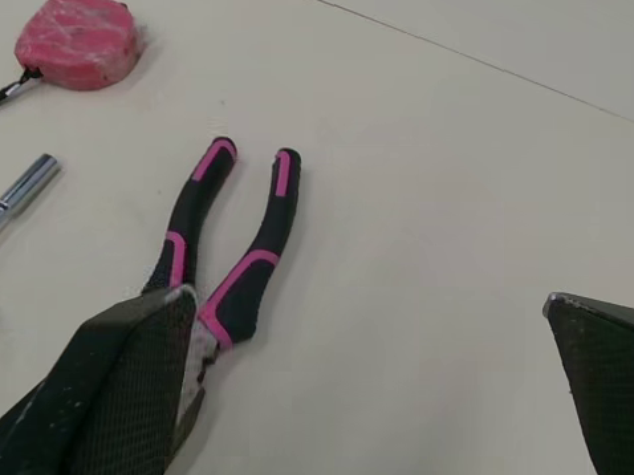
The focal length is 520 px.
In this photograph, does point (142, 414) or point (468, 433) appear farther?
point (468, 433)

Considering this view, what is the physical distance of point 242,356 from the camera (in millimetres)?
200

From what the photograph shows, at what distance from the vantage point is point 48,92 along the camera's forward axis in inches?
10.73

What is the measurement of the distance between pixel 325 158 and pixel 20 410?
20.4 centimetres

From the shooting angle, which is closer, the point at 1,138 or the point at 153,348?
the point at 153,348

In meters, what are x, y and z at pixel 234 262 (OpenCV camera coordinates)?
(-0.035, 0.011, 0.220)

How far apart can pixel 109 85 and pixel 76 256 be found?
0.338ft

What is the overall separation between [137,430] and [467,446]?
12.4cm

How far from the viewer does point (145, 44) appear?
293 mm

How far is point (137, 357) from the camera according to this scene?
0.072 meters

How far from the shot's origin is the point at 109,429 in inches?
2.49

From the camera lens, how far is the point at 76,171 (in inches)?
9.67

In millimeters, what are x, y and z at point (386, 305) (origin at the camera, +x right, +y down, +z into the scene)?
(28, 28, 210)

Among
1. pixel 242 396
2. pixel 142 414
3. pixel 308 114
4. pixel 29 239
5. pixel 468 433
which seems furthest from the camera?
pixel 308 114

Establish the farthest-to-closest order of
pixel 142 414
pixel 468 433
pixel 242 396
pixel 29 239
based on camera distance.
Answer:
pixel 29 239 → pixel 242 396 → pixel 468 433 → pixel 142 414

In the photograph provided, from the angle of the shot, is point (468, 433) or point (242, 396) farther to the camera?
point (242, 396)

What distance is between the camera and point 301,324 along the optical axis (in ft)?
0.679

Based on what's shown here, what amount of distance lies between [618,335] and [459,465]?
0.339 ft

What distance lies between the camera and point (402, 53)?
0.975ft

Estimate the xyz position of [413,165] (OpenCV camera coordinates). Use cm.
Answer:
(4.7, -3.5, 25.2)

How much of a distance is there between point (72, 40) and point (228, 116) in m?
0.095

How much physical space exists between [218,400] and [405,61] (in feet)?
0.684

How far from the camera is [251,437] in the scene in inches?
7.23
